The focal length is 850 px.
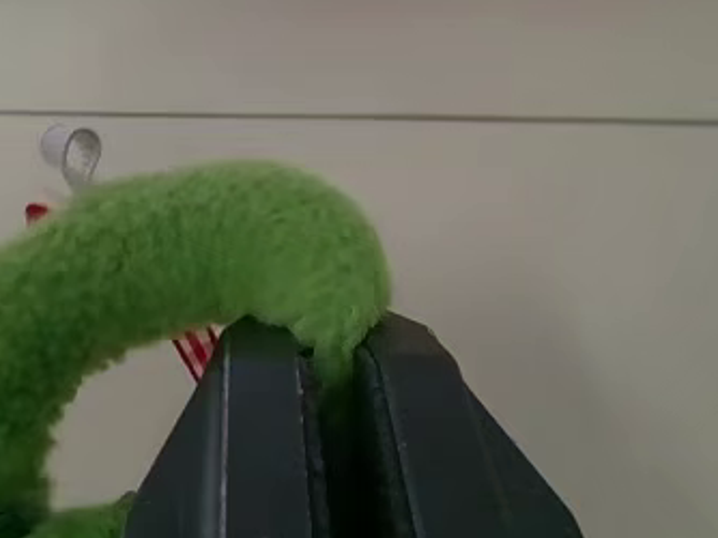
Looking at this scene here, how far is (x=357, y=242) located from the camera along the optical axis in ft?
0.282

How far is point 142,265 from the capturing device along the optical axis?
0.089 m

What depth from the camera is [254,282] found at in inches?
3.45

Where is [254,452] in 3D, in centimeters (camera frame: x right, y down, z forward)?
(-0.8, 1.4, 6.6)

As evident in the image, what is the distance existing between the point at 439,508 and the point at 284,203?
3.6cm

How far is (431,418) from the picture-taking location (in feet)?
0.235

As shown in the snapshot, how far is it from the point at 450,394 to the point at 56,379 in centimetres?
4.3

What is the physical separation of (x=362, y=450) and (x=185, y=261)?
0.095 ft

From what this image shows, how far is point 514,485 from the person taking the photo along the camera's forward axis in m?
0.068

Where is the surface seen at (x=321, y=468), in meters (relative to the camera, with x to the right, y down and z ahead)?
(-0.003, 0.016, 0.067)

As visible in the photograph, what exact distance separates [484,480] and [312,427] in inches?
0.56

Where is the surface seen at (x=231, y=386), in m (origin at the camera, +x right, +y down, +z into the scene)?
(-0.011, 0.010, 0.074)

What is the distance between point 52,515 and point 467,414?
1.79 inches

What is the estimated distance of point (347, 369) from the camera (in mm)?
82

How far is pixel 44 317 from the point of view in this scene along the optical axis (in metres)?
0.087

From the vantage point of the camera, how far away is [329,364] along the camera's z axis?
0.082 metres

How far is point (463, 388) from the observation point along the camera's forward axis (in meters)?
0.076
